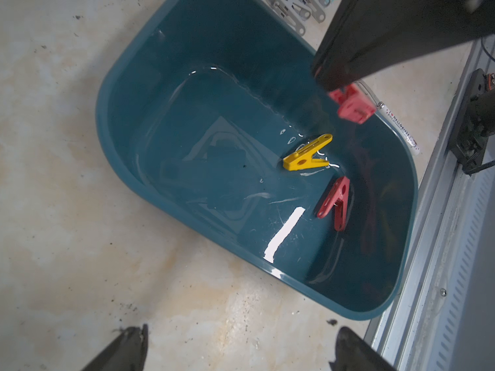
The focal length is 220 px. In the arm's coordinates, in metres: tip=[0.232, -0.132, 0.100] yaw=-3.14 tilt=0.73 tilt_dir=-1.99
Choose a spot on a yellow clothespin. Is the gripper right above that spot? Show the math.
Yellow clothespin: at (301, 160)
Going straight down, the gripper lands at: (192, 294)
Error right in the picture ≈ 0.102 m
Error up in the picture ≈ 0.113 m
Picture right, in the arm's axes = (cos(yaw), sin(yaw)) = (cos(-3.14), sin(-3.14)) = (-1.000, -0.002)
Picture up, in the arm's axes = (-sin(yaw), cos(yaw)) = (0.002, -1.000)
Move = error right × picture right + error up × picture up = 0.102 × (-1.000, -0.002) + 0.113 × (0.002, -1.000) = (-0.102, -0.113) m
Goal = tip + move = (0.232, -0.132) + (-0.102, -0.113) = (0.130, -0.245) m
Length of the move = √((-0.102)² + (-0.113)²) = 0.152 m
Lined up (within 0.02 m)? 0.152 ≥ 0.02, so no
